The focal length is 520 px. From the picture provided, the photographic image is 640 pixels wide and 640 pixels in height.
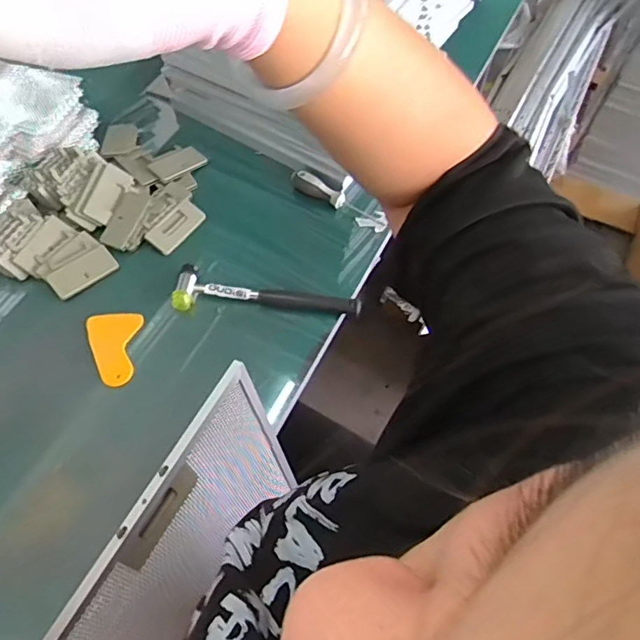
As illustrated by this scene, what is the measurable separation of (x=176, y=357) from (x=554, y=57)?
1112 millimetres

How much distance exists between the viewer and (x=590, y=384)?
249 mm

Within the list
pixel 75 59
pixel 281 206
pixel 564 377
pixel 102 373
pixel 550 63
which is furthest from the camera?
pixel 550 63

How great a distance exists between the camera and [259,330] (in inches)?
27.61

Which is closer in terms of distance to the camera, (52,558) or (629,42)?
(52,558)

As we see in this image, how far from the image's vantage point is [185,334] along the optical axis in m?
0.704

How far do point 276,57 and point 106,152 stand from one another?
0.667 meters

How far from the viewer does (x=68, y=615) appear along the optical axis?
0.361 metres

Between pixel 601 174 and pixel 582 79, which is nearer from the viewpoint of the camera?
pixel 582 79

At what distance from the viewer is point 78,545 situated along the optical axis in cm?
66.7

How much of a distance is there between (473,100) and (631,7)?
1694 millimetres

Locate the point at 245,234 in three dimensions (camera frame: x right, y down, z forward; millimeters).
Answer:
(-144, -166, 1002)

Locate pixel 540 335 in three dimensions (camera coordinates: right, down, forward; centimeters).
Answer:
(11.4, 0.8, 26.9)

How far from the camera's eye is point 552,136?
1093 mm

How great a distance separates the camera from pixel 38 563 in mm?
644

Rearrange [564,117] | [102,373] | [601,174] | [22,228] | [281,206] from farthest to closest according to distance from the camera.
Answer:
1. [601,174]
2. [564,117]
3. [281,206]
4. [22,228]
5. [102,373]

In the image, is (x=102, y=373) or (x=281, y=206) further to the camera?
(x=281, y=206)

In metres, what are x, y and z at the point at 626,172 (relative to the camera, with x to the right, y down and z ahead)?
(0.862, -0.415, 1.457)

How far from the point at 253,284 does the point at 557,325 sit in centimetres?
86.9

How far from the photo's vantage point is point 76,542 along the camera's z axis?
668 millimetres

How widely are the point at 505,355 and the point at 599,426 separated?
0.183ft

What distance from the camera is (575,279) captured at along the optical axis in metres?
0.272

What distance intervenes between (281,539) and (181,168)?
1.951 ft
